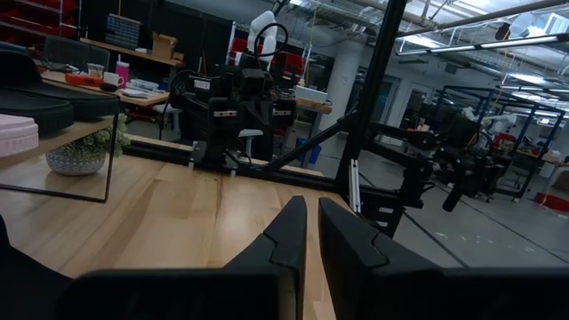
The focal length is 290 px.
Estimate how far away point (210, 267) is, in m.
0.39
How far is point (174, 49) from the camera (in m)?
3.89
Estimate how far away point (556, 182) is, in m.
4.58
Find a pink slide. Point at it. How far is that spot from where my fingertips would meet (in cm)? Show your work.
Where the fingertips would meet: at (313, 212), depth ≈ 11.0 cm
Pink slide: at (19, 127), depth ≈ 22.2 cm
Forward = object depth - fingertip depth = 22.2 - 11.0 = 11.2 cm
Right of the fingertips ≈ -21.9 cm
Down from the fingertips ≈ -4.6 cm
Total distance = √(forward² + right² + down²) = √(11.2² + (-21.9)² + (-4.6)²) = 25.0 cm
